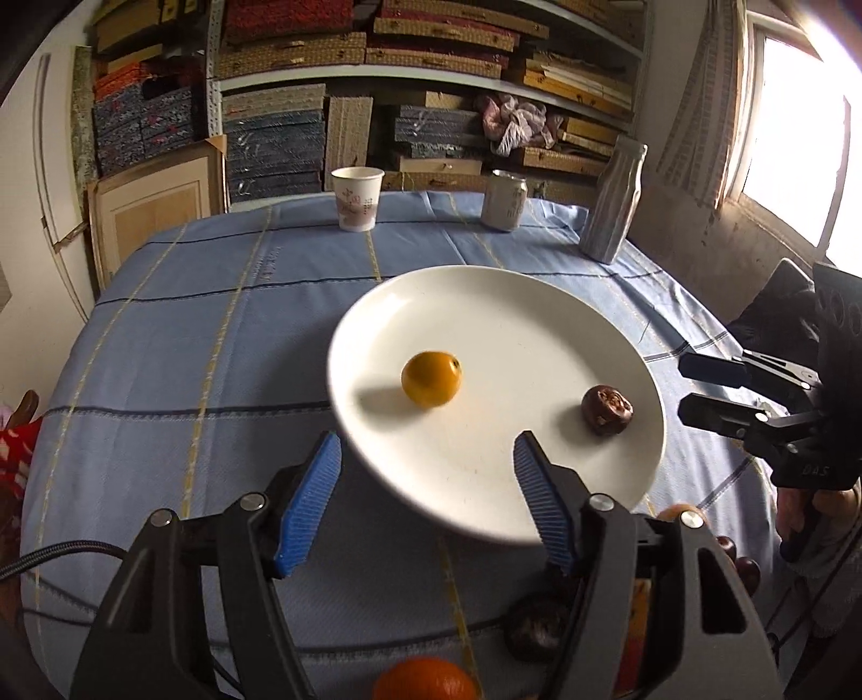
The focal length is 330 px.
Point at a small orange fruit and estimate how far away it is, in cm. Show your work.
Pixel: (431, 385)
Edge pixels: (401, 385), (461, 372)
Span in pixels = sqrt((461 - 401)^2 + (385 - 372)^2) = 61 px
True span: about 3.9 cm
Depth = focal length * true span / span in pixels = 330 * 3.9 / 61 = 21.1 cm
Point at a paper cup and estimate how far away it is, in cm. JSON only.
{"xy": [357, 198], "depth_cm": 40.4}
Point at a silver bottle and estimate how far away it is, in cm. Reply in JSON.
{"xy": [614, 200], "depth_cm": 40.4}
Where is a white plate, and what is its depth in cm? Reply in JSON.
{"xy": [539, 302], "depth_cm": 31.2}
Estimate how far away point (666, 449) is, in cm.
22.2
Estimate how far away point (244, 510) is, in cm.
6.7
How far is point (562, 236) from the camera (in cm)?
52.2
